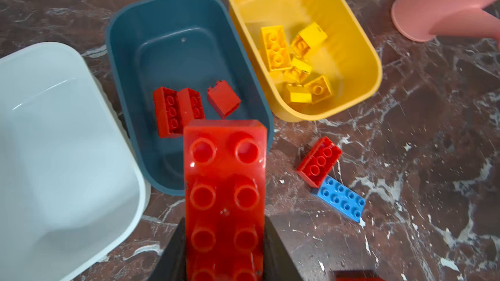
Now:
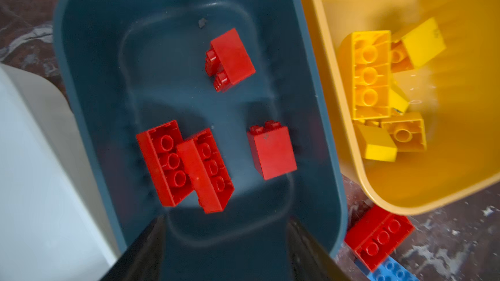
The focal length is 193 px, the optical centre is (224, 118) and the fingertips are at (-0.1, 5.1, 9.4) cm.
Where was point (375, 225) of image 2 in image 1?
[312, 152]
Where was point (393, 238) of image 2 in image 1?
[329, 161]
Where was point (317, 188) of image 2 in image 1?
[258, 118]
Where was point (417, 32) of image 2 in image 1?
[307, 30]
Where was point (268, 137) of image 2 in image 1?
[217, 88]
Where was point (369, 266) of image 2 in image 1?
[315, 183]
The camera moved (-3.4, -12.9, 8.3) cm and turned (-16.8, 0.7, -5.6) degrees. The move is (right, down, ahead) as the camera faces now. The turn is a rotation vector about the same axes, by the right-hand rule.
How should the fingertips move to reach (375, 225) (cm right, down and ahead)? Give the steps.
Same point in image 1: (312, 152)
Lens distortion: small
Without the rotation = (312, 152) rotated by (16.8, -0.7, 5.6) degrees = (307, 103)
Disparity in y = 103 - 225 = -122 px
Pixels from centre = 103 - 118 = -15 px
Depth = (focal length * move down - pixels from centre * move ahead) / disparity = (193 * (-12.9) - (-15) * 8.3) / (-122) = (-2489.7 - (-124.5)) / (-122) = -2365.2 / (-122) = 19.4 cm
Right of the camera: about 15.2 cm
Down from the camera: about 10.1 cm
From the fingertips = (right, down, depth) - fingertips = (15.2, 10.1, 19.4) - (-0.1, 5.1, 9.4) = (15.3, 5.0, 10.0) cm
Would the fingertips close on that exact spot? no
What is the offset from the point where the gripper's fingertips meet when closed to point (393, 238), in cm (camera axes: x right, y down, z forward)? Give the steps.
Same point in image 1: (329, 161)
Lens distortion: small
Without the rotation = (329, 161) rotated by (16.8, -0.7, 5.6) degrees = (321, 113)
Disparity in y = 113 - 238 = -125 px
Pixels from centre = 113 - 118 = -5 px
Depth = (focal length * move down - pixels from centre * move ahead) / disparity = (193 * (-12.9) - (-5) * 8.3) / (-125) = (-2489.7 - (-41.5)) / (-125) = -2448.2 / (-125) = 19.6 cm
Right of the camera: about 17.2 cm
Down from the camera: about 11.4 cm
From the fingertips = (right, down, depth) - fingertips = (17.2, 11.4, 19.6) - (-0.1, 5.1, 9.4) = (17.3, 6.3, 10.2) cm
Would the fingertips close on that exact spot? no
